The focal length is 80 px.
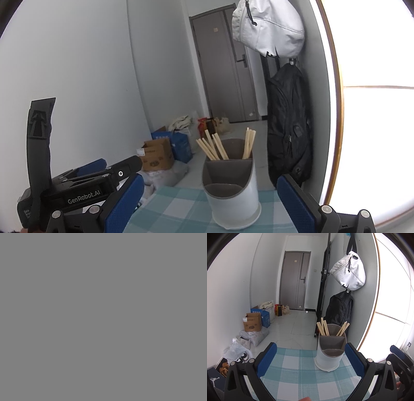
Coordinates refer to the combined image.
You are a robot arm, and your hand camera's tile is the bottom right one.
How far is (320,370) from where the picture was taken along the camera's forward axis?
11.55 inches

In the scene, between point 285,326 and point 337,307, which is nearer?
point 337,307

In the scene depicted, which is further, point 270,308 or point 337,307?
point 270,308

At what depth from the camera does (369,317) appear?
1.145ft

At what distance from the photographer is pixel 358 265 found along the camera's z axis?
0.31 metres

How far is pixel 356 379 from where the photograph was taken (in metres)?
0.23

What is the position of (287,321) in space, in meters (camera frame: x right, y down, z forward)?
(-0.499, -0.007, 1.690)

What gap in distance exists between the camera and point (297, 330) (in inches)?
54.66

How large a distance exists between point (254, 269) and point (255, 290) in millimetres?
406

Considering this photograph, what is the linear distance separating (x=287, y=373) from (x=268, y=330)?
3.477 ft

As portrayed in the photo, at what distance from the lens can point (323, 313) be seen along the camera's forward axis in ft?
4.81

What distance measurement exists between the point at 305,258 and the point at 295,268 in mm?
467

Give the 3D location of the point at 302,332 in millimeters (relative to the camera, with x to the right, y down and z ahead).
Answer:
(-130, 193, 1336)

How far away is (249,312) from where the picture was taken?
3.295ft

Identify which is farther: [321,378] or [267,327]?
[267,327]

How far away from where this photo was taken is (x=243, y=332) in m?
0.81

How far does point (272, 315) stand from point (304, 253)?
2142 mm
